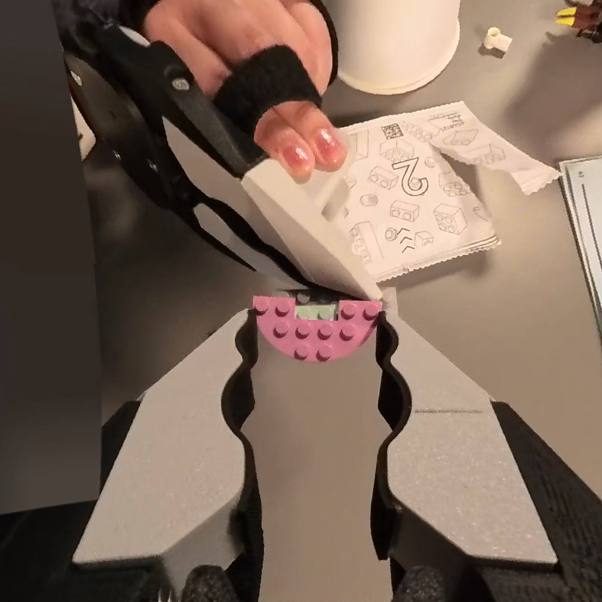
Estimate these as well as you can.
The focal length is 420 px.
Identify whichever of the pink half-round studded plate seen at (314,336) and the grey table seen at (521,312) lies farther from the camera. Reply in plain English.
The grey table is farther.

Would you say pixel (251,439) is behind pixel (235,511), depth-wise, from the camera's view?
Yep

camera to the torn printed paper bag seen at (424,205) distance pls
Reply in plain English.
Close to 246 mm.

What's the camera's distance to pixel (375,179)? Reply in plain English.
About 252 mm.

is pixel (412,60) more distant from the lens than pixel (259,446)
Yep

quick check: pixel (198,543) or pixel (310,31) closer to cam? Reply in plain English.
Pixel (198,543).

